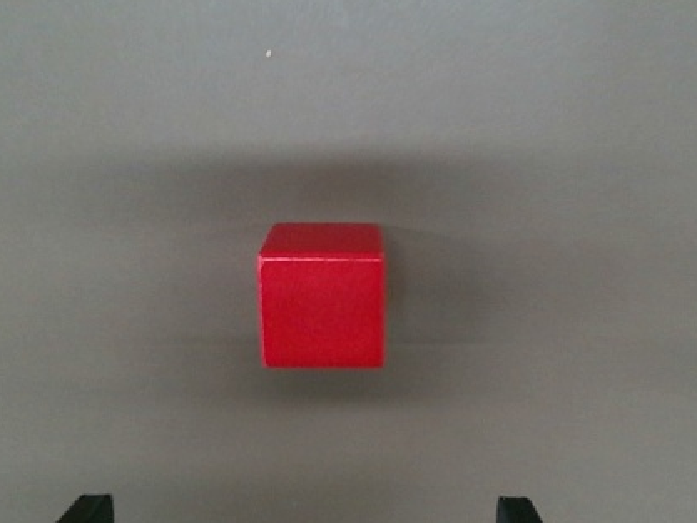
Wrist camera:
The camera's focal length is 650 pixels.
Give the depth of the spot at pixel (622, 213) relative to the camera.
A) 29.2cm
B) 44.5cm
A
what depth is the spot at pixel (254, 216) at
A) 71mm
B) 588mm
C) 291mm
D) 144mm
C
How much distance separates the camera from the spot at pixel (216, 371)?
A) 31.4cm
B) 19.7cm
A
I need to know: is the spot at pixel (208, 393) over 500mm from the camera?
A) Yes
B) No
B
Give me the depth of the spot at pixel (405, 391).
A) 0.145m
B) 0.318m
B
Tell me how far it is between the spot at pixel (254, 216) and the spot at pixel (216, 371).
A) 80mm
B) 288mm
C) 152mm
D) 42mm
A
